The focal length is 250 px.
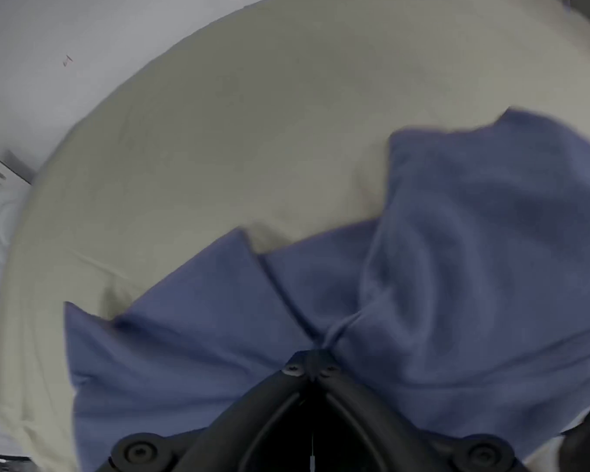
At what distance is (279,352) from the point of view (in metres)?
0.116

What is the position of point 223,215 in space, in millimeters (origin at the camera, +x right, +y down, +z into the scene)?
(-52, -15, 176)

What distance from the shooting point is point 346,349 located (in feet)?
0.345

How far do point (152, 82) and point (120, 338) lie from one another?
1.684 ft

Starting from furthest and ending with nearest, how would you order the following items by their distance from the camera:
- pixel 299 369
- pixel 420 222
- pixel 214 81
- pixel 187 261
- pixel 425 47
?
pixel 214 81 > pixel 425 47 > pixel 187 261 > pixel 420 222 > pixel 299 369

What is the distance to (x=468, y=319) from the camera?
95mm

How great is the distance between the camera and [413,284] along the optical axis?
0.107m

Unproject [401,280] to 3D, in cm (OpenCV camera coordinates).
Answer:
(5.1, 2.1, 11.1)

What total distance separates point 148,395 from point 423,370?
0.168 meters

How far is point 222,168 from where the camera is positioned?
0.199 m

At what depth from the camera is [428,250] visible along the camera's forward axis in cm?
11.2

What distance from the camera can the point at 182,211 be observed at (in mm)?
190

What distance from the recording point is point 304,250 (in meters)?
0.141

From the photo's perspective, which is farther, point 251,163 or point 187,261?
point 251,163

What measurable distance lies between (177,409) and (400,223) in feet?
0.570

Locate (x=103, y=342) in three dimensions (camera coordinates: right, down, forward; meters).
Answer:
(-0.143, 0.075, 0.136)

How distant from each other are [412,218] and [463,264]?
1.44 inches

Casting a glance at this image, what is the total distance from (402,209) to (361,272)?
0.042 metres

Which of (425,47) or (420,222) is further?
(425,47)

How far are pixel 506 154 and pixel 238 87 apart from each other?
28.7cm

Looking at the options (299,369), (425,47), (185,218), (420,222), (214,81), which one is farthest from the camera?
(214,81)

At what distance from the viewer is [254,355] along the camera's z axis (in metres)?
0.120

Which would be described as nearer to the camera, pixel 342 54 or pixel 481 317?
pixel 481 317
